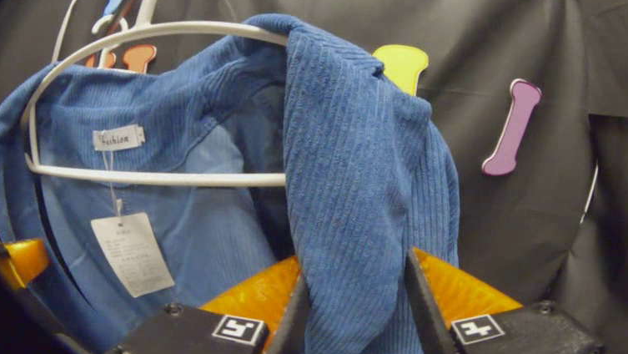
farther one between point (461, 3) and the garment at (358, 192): point (461, 3)
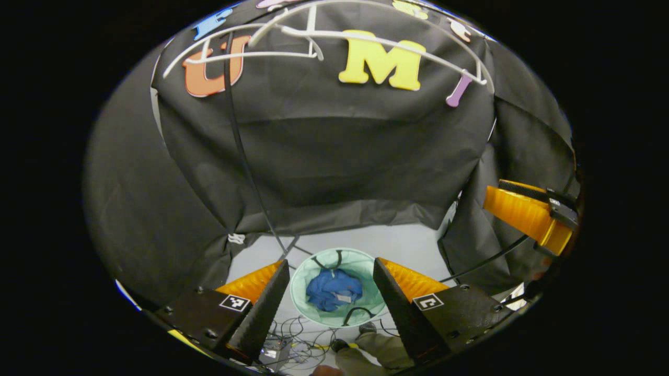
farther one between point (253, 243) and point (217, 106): point (253, 243)
